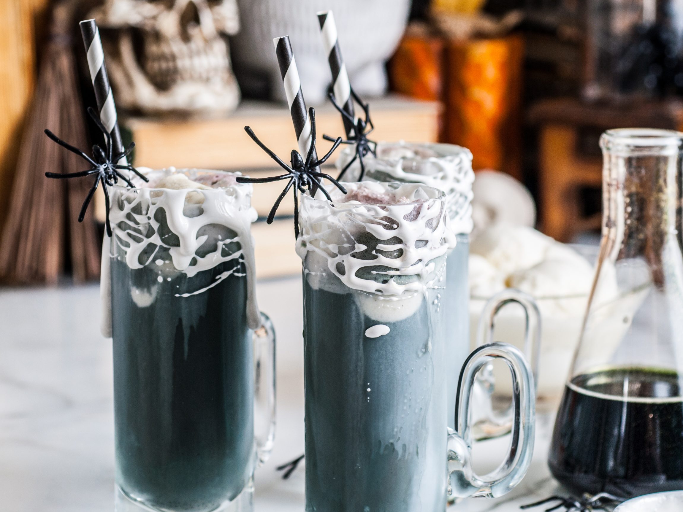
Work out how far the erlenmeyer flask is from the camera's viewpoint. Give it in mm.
Roughly 651 millimeters.
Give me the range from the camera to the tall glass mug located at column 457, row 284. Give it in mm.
Maybe 643 millimeters.
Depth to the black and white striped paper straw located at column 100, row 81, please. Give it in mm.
The depth is 592 millimeters.
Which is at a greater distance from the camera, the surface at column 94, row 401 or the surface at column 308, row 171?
It would be the surface at column 94, row 401.
